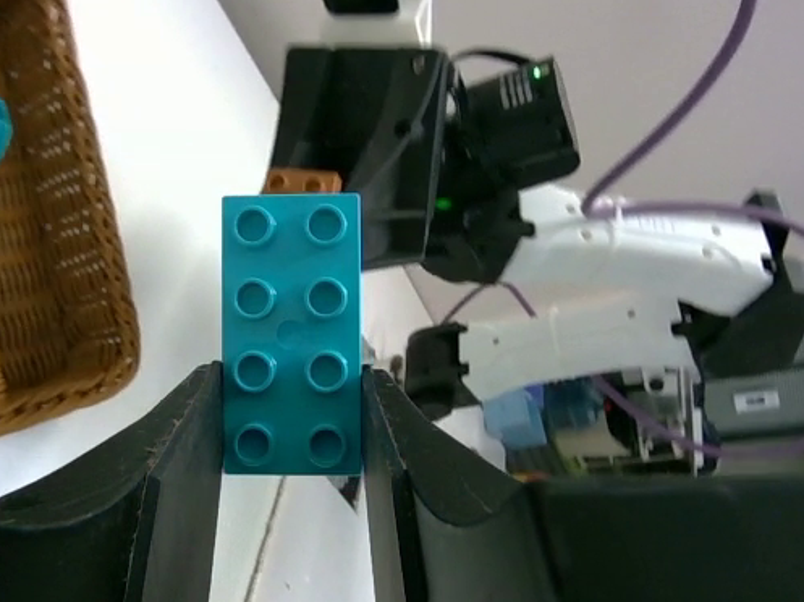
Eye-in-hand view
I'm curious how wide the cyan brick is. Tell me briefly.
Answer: The cyan brick has a width of 0.031m.
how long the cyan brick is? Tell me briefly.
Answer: The estimated length of the cyan brick is 0.062m.
